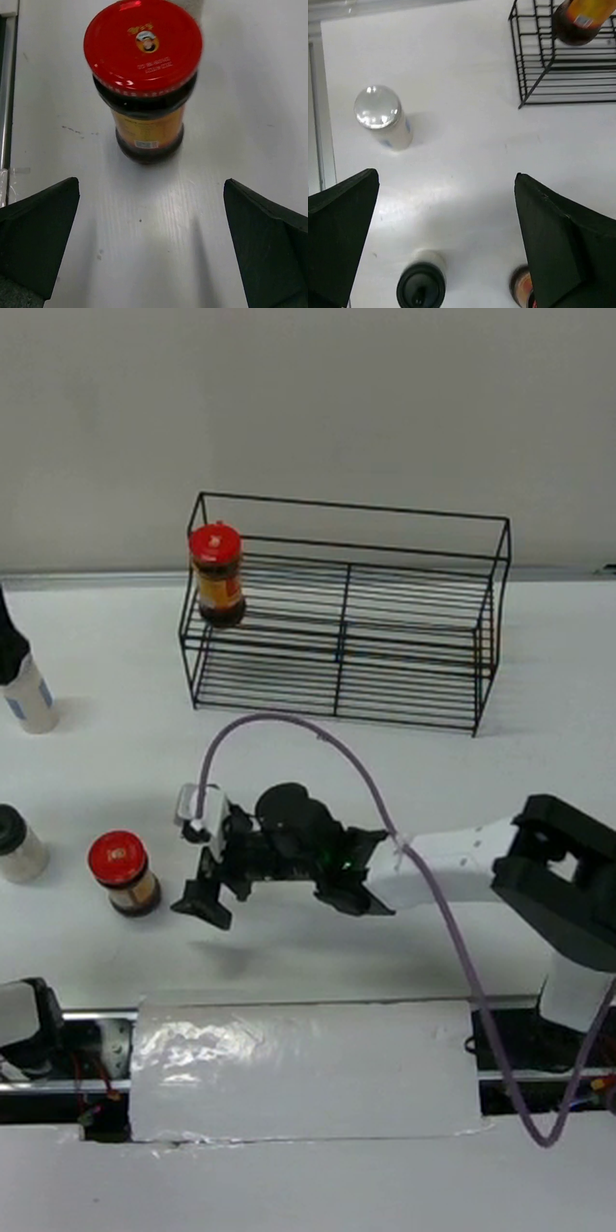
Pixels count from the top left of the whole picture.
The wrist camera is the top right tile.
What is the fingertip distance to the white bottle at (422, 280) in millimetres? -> 240 millimeters.
